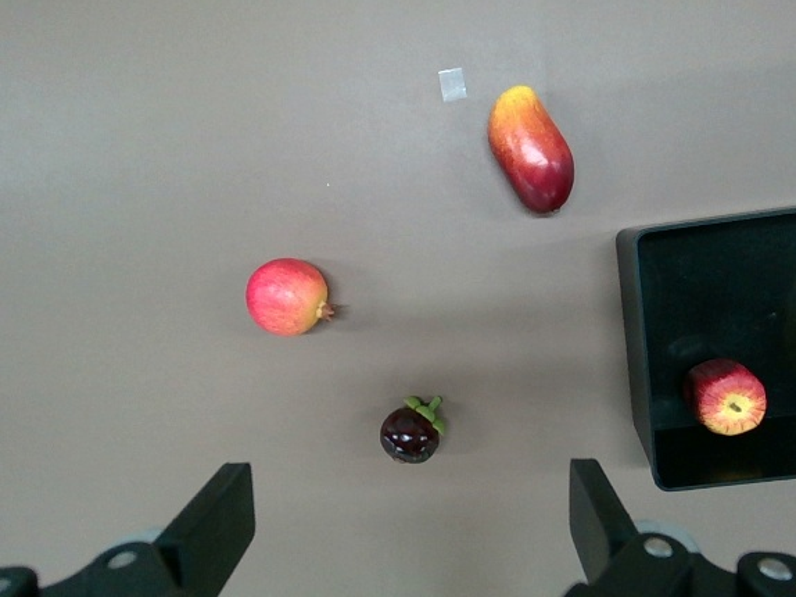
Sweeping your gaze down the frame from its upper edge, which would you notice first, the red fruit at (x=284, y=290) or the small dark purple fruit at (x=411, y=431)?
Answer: The red fruit.
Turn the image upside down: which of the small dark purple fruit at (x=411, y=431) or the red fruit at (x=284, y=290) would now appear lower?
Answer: The red fruit.
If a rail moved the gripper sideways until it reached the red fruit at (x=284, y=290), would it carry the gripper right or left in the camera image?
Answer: Left.
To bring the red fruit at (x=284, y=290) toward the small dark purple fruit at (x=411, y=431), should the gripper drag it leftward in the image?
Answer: No.
